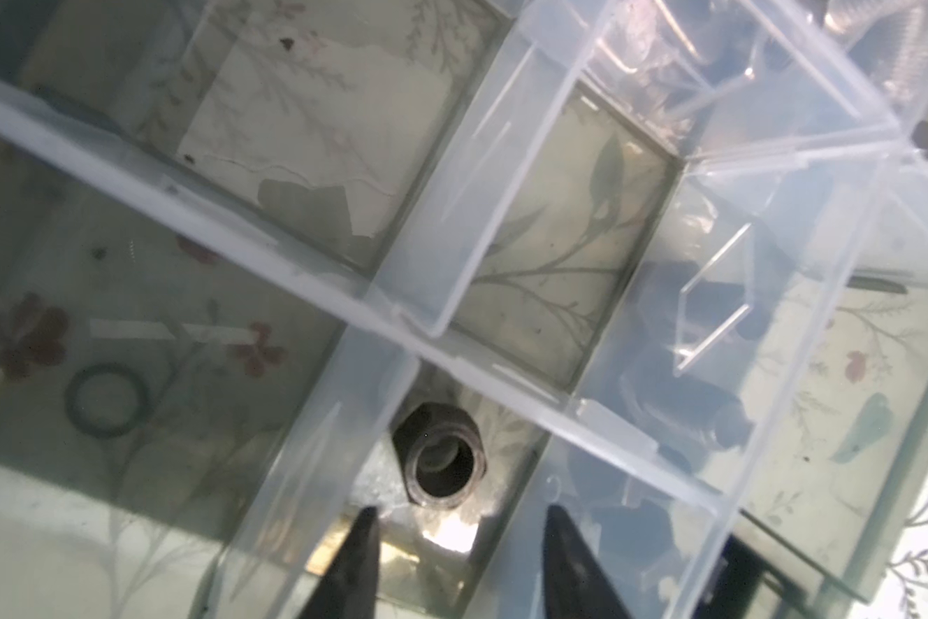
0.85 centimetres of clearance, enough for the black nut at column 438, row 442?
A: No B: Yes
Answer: A
